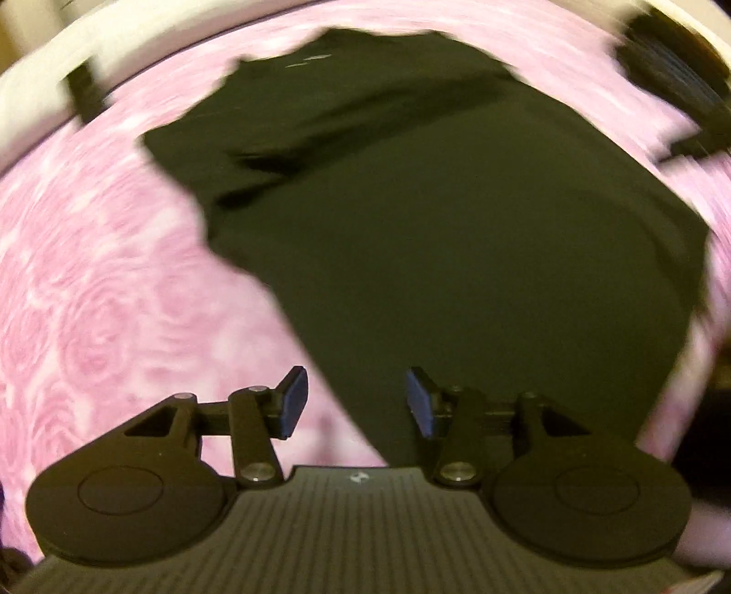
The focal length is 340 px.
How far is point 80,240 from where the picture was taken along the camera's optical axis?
11.52 inches

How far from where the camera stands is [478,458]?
6.4cm

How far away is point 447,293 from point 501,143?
8.03 inches

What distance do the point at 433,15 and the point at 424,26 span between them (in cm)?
9.1

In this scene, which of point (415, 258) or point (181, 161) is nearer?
point (415, 258)

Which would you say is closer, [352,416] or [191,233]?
[352,416]

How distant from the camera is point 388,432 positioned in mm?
197

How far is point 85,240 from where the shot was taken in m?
0.293

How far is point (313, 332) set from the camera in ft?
0.745

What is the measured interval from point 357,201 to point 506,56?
46.5 cm

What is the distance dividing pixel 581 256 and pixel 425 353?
6.88 inches

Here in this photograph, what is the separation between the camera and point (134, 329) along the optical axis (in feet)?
0.791

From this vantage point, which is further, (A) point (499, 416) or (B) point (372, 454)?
(B) point (372, 454)

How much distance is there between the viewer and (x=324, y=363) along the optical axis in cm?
21.8

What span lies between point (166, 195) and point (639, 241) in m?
0.506

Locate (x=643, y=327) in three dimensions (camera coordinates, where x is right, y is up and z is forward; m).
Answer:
(0.253, -0.032, 0.224)

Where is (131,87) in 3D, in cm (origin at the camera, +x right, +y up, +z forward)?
(-42.9, 38.5, 44.5)

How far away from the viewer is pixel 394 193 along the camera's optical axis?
287mm

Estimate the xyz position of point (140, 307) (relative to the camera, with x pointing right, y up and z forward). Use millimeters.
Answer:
(-189, -13, 251)

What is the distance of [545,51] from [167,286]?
0.761 meters

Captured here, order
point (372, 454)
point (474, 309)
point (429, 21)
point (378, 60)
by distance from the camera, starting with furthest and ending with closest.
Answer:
point (429, 21) → point (378, 60) → point (474, 309) → point (372, 454)

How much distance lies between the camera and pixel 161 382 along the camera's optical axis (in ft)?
0.718

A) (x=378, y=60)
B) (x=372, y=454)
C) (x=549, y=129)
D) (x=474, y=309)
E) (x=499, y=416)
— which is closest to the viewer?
(x=499, y=416)
